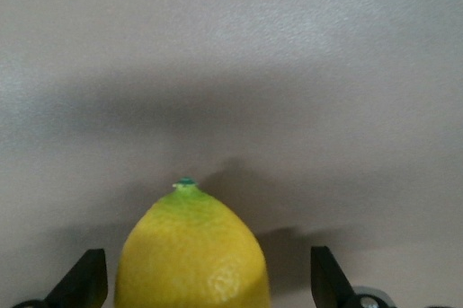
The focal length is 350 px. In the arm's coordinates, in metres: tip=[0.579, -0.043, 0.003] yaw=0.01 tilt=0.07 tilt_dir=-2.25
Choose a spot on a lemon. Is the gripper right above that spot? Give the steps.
Lemon: pixel (192, 277)
Spot straight below the gripper: (209, 252)
Error right in the picture: about -0.001 m
Error up in the picture: about 0.016 m, after correcting for the viewing angle (in raw pixels, the point is below the landing spot)
Picture right, in the arm's axes = (cos(yaw), sin(yaw)) = (cos(0.01), sin(0.01)) = (1.000, 0.010)
Picture up, in the arm's axes = (-sin(yaw), cos(yaw)) = (-0.010, 1.000)
Move = error right * picture right + error up * picture up = -0.001 * (1.000, 0.010) + 0.016 * (-0.010, 1.000) = (-0.001, 0.016) m
Goal = tip + move = (0.579, -0.043) + (-0.001, 0.016) = (0.578, -0.027) m
Distance to move = sqrt((-0.001)^2 + 0.016^2) = 0.016 m
Lined up (within 0.02 m)? 0.016 < 0.02, so yes
